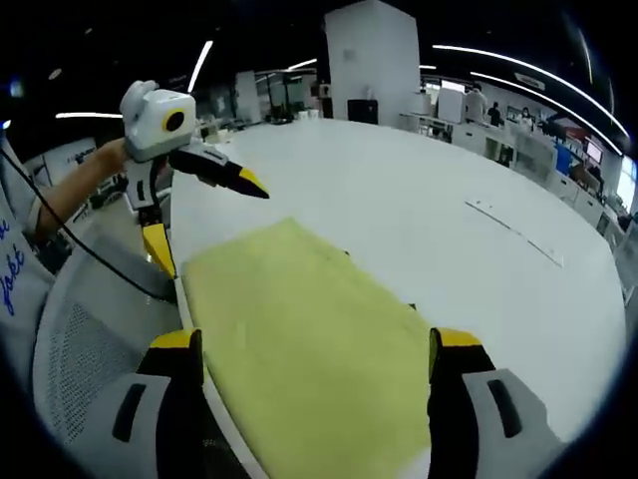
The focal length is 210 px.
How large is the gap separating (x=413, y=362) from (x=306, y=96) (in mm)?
6561

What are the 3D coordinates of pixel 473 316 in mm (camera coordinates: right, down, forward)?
(190, 94, 191)

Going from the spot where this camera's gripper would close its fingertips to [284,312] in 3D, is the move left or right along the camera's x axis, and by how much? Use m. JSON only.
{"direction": "left", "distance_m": 0.047}

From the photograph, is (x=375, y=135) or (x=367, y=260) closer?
(x=367, y=260)

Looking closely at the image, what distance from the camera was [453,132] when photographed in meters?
1.662

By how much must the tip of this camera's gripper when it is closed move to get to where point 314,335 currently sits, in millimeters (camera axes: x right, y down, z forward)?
(-13, 45, 77)

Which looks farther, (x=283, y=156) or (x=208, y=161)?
(x=283, y=156)

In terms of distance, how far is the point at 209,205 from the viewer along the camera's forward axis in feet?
1.518

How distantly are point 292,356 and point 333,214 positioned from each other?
10.26 inches

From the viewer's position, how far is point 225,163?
231 millimetres

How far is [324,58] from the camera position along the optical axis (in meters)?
2.470

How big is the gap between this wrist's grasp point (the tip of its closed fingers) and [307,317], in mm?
102

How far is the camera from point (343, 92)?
2.561 meters

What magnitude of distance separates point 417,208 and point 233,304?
36.3cm

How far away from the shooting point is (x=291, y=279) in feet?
0.877

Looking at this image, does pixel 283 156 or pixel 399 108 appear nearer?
pixel 283 156

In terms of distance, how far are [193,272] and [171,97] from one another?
249 millimetres

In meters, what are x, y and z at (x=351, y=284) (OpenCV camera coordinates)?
(0.043, 0.056, 0.254)

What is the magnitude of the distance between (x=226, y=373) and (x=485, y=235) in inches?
17.85

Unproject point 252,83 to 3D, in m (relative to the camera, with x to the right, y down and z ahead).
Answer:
(-1.916, -4.715, 4.882)

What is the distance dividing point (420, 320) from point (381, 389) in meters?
0.090

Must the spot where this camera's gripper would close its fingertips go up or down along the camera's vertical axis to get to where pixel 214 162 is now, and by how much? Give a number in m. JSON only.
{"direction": "up", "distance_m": 0.149}

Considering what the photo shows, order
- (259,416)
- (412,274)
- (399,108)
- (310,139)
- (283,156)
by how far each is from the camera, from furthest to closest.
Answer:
1. (399,108)
2. (310,139)
3. (283,156)
4. (412,274)
5. (259,416)

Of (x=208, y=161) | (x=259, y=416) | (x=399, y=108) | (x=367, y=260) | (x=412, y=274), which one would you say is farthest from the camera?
(x=399, y=108)

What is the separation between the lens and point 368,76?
213.8cm

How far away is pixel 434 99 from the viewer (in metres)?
1.800

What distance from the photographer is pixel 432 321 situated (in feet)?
0.655
